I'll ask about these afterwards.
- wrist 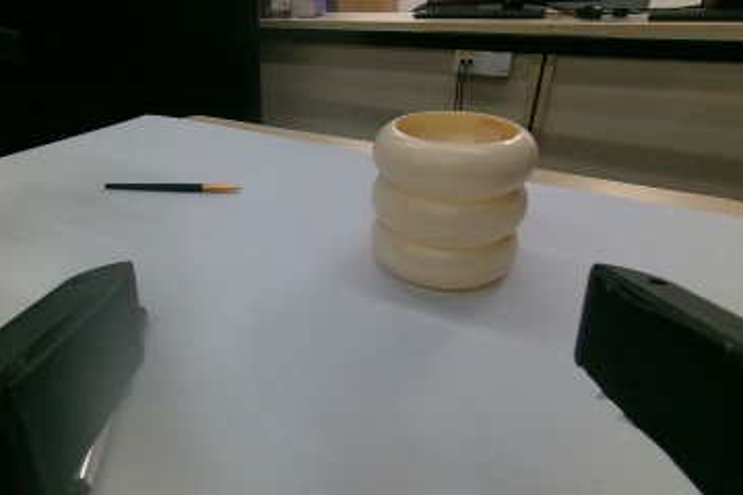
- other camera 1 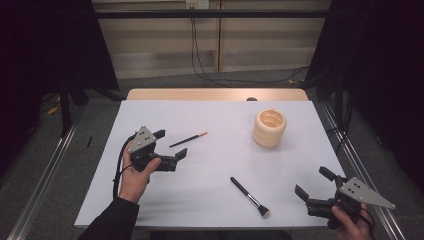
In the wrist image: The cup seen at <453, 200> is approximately 3.8 inches in width.
